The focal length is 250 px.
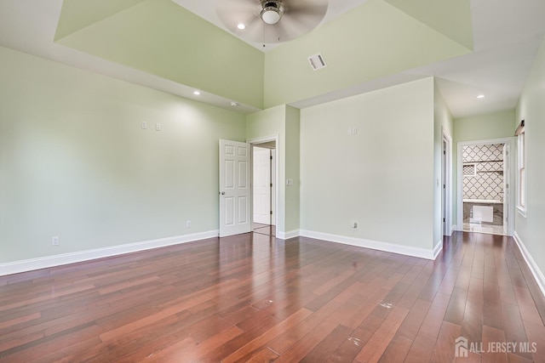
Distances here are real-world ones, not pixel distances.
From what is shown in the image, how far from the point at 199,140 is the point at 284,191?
197 centimetres

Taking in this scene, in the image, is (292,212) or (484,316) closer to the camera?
(484,316)

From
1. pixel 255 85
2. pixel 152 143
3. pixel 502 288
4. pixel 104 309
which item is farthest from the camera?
pixel 255 85

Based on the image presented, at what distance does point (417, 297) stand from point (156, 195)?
4.03m

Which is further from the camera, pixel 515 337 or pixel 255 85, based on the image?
pixel 255 85

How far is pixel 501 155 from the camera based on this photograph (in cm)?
773

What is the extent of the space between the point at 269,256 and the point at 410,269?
1.95 meters

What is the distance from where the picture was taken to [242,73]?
15.7 feet

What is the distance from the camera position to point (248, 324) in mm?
2018

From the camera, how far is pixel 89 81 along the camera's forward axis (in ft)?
12.0

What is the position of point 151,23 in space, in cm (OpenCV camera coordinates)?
(-163, -213, 338)

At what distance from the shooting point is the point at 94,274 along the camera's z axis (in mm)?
3137

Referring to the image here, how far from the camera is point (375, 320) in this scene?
2090mm

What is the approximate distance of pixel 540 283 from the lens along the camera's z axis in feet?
8.95

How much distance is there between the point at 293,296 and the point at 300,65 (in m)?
3.81

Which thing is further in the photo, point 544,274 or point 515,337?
point 544,274

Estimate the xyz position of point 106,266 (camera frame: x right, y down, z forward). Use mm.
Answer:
(-2247, 1155, 3410)

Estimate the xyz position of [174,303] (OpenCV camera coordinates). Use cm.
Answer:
(-93, 116, 238)

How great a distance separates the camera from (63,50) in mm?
3100

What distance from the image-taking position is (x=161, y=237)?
174 inches

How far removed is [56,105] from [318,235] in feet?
15.4

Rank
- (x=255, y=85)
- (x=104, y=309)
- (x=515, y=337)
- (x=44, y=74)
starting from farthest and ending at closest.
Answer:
1. (x=255, y=85)
2. (x=44, y=74)
3. (x=104, y=309)
4. (x=515, y=337)

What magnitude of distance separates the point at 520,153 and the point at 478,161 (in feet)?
14.6
